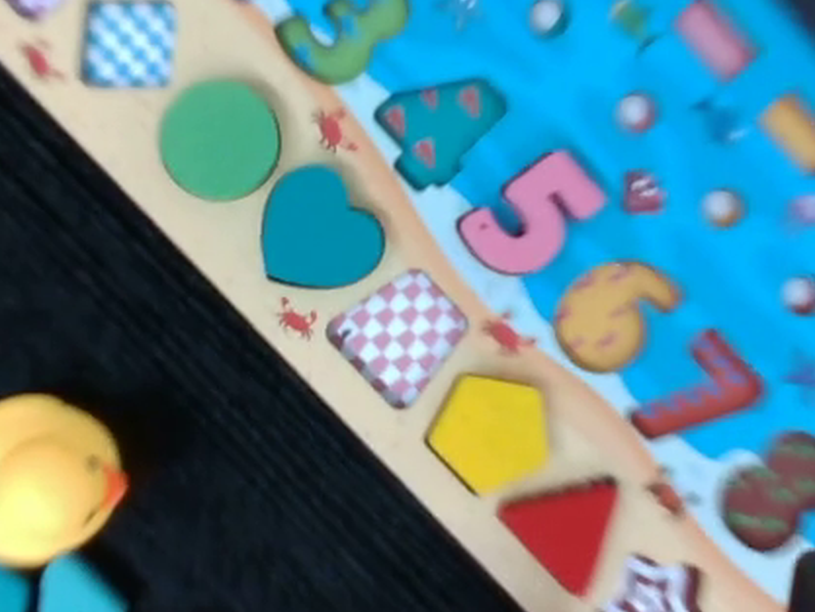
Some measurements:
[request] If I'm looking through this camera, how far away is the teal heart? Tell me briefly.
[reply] The teal heart sits 34.4 centimeters from the camera.
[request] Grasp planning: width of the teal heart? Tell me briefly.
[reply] In reality, the teal heart is 3.5 centimeters wide.
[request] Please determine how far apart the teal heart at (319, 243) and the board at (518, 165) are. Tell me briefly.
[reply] The straight-line distance between the teal heart at (319, 243) and the board at (518, 165) is 6.4 centimeters.
